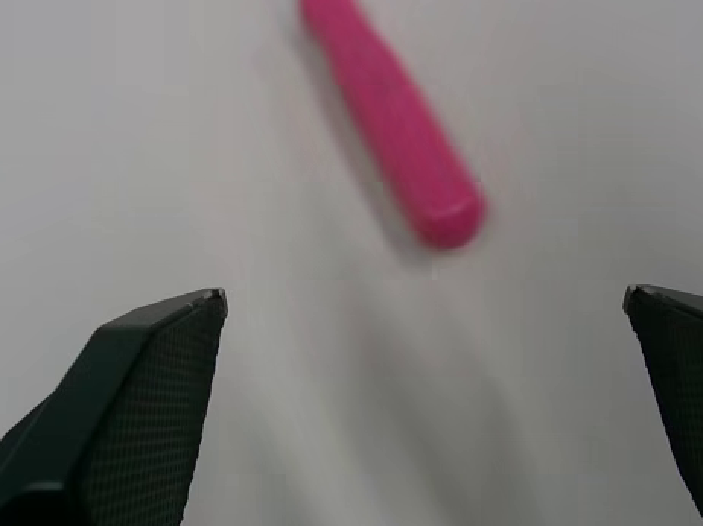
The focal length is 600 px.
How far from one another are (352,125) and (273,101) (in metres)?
0.03

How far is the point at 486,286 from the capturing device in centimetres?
16.0

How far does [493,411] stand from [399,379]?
2.6 centimetres

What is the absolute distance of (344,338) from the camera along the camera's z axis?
0.16m

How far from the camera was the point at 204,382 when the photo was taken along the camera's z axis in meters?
0.09

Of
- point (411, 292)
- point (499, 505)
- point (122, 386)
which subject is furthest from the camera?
point (411, 292)

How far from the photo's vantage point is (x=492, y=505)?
0.14m

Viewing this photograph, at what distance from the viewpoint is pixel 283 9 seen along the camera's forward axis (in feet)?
0.66

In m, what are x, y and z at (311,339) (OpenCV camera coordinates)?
(-0.011, 0.021, 0.164)

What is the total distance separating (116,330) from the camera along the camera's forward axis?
0.07 m

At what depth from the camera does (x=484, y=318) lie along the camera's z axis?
0.16 metres

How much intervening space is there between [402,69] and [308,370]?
0.296 ft

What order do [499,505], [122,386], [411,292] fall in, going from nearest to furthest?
1. [122,386]
2. [499,505]
3. [411,292]

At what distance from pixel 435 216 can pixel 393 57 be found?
5.3 centimetres

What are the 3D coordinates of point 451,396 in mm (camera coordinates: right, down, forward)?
(26, 35, 153)

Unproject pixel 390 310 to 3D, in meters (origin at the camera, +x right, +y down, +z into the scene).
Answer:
(0.011, 0.014, 0.163)

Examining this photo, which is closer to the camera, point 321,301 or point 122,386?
point 122,386

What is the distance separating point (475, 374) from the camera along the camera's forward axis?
15.3 centimetres

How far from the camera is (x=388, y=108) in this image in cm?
17.2

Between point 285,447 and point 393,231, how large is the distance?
0.07 metres

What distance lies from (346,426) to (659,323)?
0.292ft

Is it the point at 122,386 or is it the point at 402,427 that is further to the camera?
the point at 402,427

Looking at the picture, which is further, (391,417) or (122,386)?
(391,417)
